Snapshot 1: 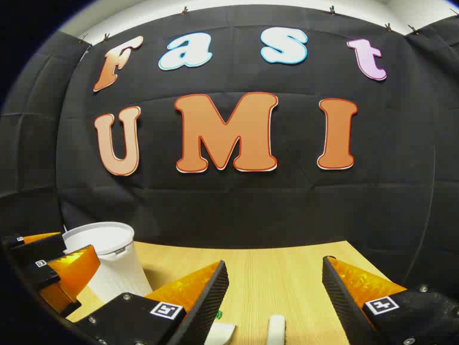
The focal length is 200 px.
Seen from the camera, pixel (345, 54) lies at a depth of 57 centimeters.
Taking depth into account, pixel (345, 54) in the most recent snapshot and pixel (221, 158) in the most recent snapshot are 74 centimeters apart.
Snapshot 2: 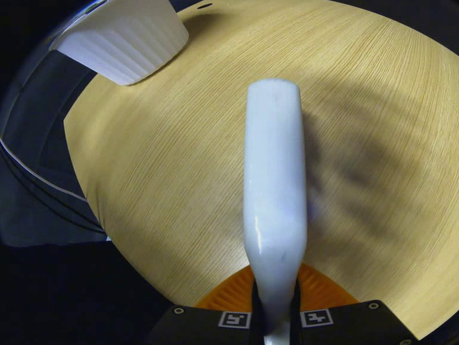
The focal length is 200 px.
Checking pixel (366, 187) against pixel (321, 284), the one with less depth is pixel (321, 284).
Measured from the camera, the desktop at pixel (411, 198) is 11 centimeters away.
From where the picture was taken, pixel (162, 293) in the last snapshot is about 19 centimeters away.
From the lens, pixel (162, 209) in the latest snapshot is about 20 centimeters away.
